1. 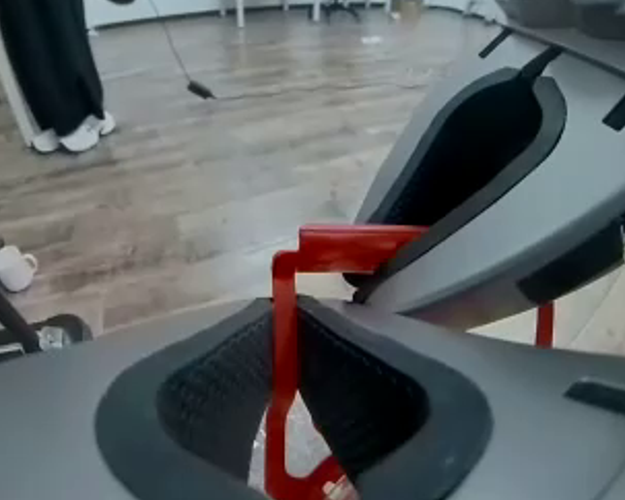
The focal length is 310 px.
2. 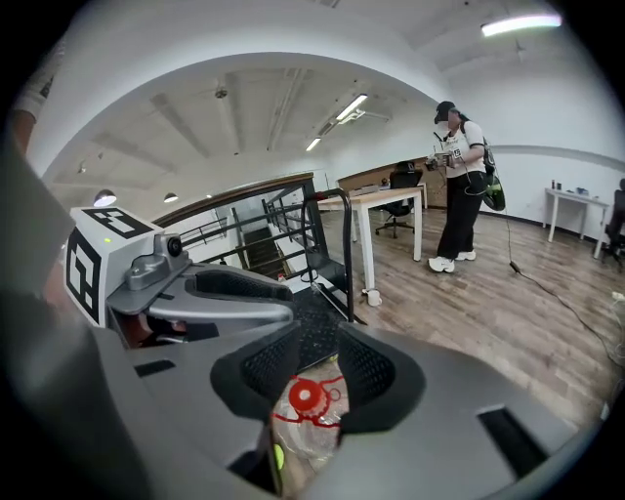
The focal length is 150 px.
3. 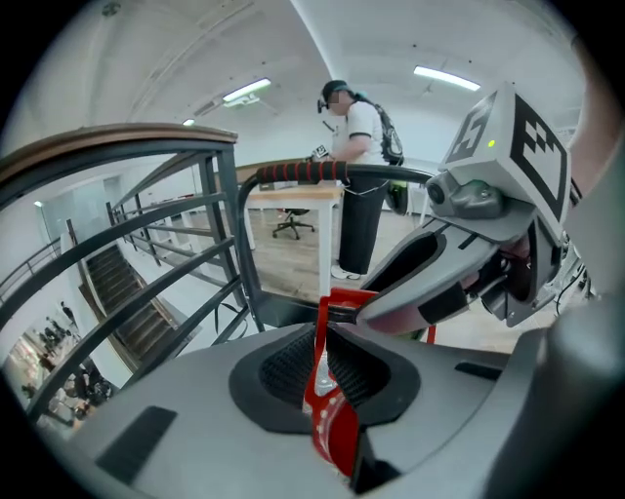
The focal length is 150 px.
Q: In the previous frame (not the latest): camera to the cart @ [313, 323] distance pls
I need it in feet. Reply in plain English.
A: The depth is 2.6 feet.
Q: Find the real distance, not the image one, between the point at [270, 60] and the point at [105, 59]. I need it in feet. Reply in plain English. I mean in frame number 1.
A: roughly 4.6 feet
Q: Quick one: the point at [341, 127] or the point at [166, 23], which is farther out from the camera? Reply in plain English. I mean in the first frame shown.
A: Probably the point at [166, 23].
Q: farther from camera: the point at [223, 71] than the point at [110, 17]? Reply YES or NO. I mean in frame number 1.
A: NO
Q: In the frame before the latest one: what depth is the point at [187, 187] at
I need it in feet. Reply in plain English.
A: The point at [187, 187] sits about 15.6 feet away.
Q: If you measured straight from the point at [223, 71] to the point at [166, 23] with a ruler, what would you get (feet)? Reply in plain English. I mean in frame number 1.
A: ~6.7 feet
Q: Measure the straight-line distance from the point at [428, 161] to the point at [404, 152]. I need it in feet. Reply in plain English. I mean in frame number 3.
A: ~2.2 feet
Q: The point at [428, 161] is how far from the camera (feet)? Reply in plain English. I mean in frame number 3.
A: Its depth is about 9.4 feet.
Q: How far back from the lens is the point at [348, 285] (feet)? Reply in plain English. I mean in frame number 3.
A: It's roughly 3.9 feet from the lens.
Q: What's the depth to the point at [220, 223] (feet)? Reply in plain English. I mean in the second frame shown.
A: It's 19.7 feet away.
